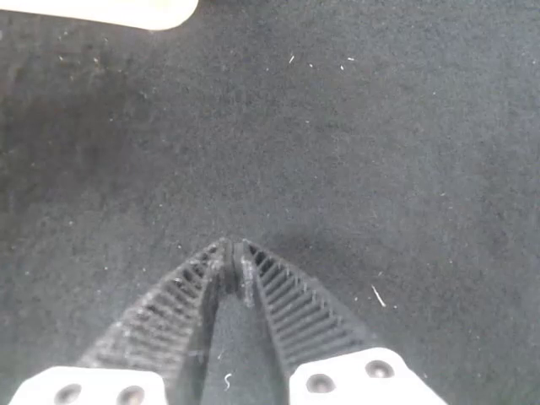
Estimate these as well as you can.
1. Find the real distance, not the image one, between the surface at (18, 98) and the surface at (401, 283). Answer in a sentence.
A string stretched from the surface at (18, 98) to the surface at (401, 283) would measure 16.9 cm.
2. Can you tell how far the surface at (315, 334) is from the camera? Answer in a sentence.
Seen from the camera, the surface at (315, 334) lies at a depth of 9.1 cm.
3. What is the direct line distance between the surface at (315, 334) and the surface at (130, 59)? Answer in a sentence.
Measured point to point, the surface at (315, 334) and the surface at (130, 59) are 13.2 cm apart.
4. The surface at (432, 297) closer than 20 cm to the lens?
yes
